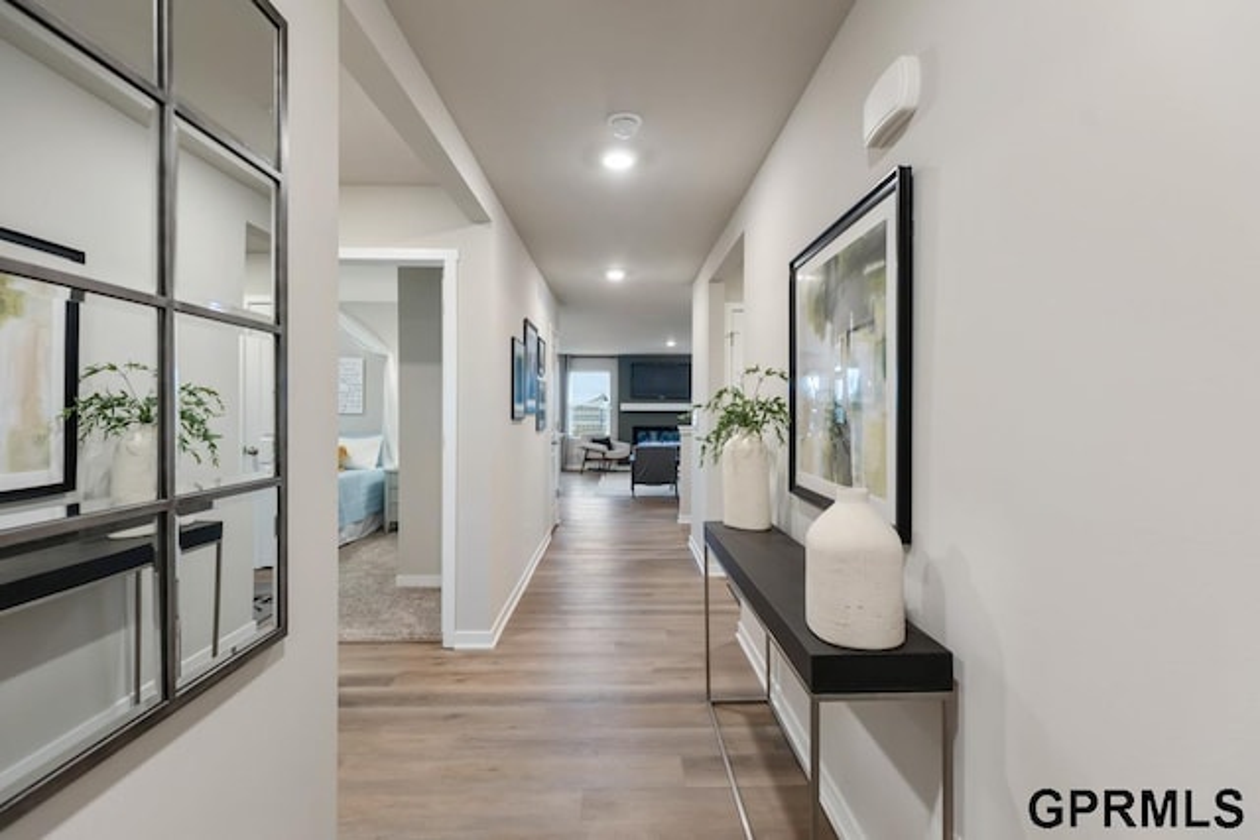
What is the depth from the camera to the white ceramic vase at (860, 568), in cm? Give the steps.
Edge pixels: (853, 486), (855, 649)
True span across the view ≈ 33.2 cm
Span in the image = √((855 − 853)² + (649 − 486)²) = 163 px
Focal length ≈ 590 px
Depth = focal length × true span / span in the image = 590 × 33.2 / 163 = 120.2 cm
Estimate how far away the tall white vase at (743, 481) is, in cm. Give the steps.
Edge pixels: (744, 433), (747, 530)
True span across the view ≈ 38.1 cm
Span in the image = √((747 − 744)² + (530 − 433)²) = 97 px
Depth = focal length × true span / span in the image = 590 × 38.1 / 97 = 231.7 cm
